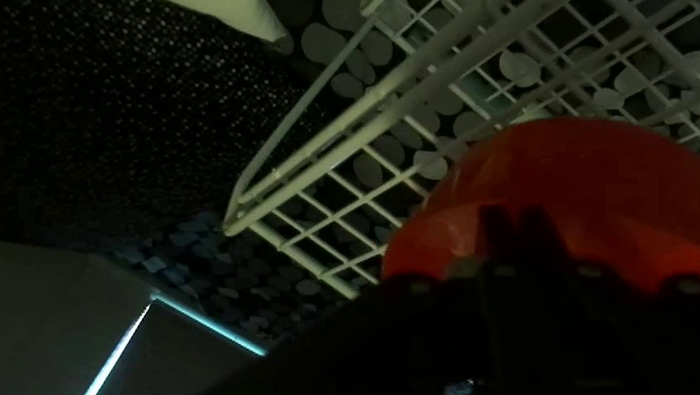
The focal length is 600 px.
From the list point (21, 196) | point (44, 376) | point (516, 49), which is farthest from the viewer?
point (44, 376)

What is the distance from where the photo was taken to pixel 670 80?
504 mm

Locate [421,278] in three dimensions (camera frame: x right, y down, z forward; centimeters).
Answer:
(1.5, 1.6, 12.1)

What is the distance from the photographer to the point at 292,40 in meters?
0.61

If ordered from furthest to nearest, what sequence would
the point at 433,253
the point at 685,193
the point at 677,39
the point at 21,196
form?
the point at 21,196, the point at 677,39, the point at 433,253, the point at 685,193

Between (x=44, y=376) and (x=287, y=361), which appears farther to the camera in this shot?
(x=44, y=376)

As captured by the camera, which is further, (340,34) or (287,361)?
(340,34)

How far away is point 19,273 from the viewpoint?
3.738 ft

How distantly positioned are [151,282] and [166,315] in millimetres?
88

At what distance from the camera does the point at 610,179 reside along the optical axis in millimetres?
159

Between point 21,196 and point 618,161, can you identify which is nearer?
point 618,161

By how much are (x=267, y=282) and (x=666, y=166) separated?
35.76 inches

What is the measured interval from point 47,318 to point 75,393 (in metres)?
0.14

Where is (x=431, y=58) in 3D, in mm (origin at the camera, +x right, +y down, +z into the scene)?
(24, -41, 175)

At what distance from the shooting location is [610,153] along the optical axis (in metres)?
0.17

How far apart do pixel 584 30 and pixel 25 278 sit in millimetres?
1051

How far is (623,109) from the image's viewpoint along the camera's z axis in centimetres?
54.1

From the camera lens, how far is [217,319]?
1228 millimetres

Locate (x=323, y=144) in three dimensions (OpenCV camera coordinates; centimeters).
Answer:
(-1.0, -2.1, 23.2)

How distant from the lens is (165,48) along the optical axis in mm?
565

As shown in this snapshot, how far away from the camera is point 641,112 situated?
53.7 centimetres

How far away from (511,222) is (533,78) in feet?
1.45

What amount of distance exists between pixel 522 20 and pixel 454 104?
47.3 cm
